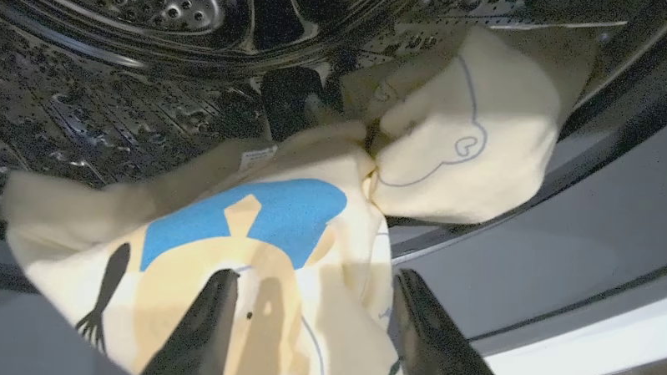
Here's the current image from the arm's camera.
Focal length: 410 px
**Question:** does point (582, 277) sit further than 0.07 meters away from the lens
(Y/N)
**Answer:** Y

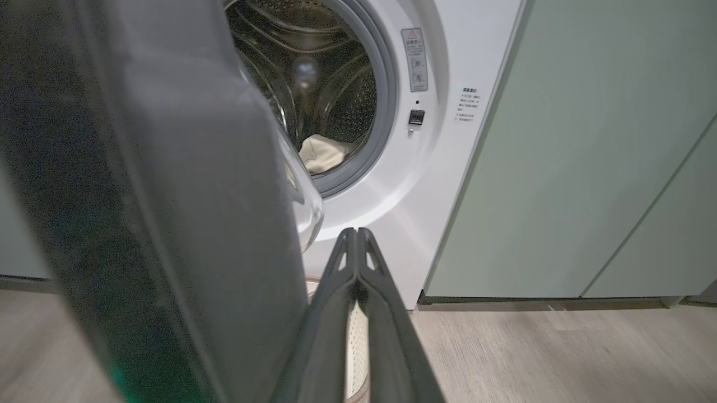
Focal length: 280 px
**Question:** does point (562, 108) sit further than 0.7 meters away from the lens
(Y/N)
**Answer:** N

